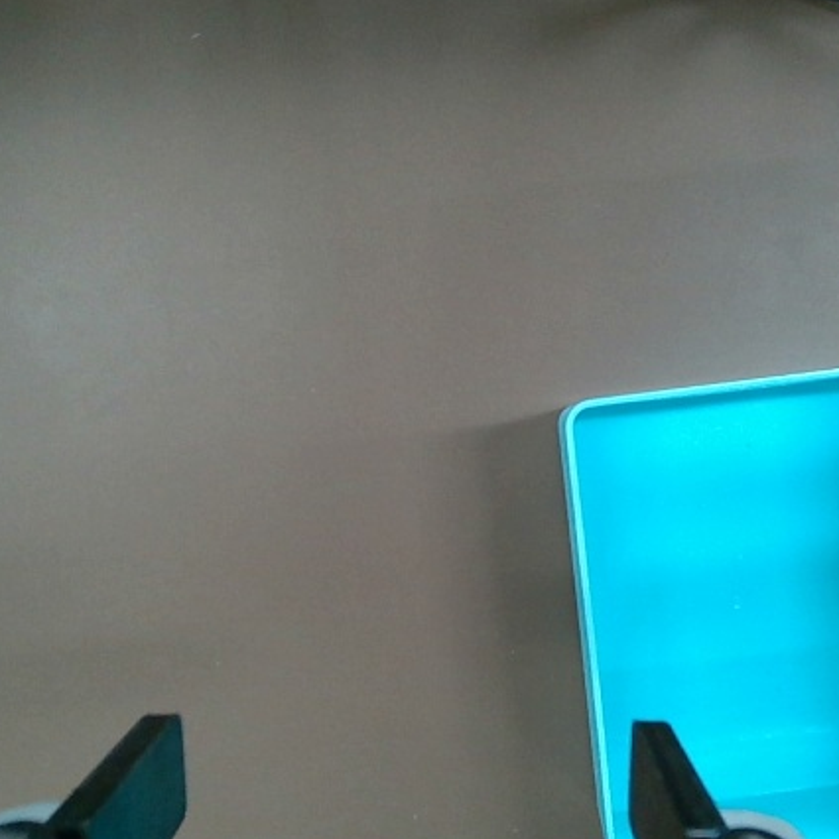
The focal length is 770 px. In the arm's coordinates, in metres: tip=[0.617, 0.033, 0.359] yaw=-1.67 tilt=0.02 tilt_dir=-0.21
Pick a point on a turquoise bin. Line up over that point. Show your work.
Turquoise bin: pixel (788, 546)
Spot straight below the gripper: (441, 497)
Offset right in the image ≈ 0.243 m
Offset up in the image ≈ -0.039 m
Image right, in the arm's axes = (cos(yaw), sin(yaw)) = (cos(-1.67), sin(-1.67)) = (-0.099, -0.995)
Image up, in the arm's axes = (-sin(yaw), cos(yaw)) = (0.995, -0.099)
Move = offset right × image right + offset up × image up = 0.243 × (-0.099, -0.995) + (-0.039) × (0.995, -0.099) = (-0.063, -0.238) m
New position = tip + move = (0.617, 0.033) + (-0.063, -0.238) = (0.554, -0.205) m
Distance to move = √((-0.063)² + (-0.238)²) = 0.246 m
Already lined up (within 0.02 m)? 0.246 ≥ 0.02, so no
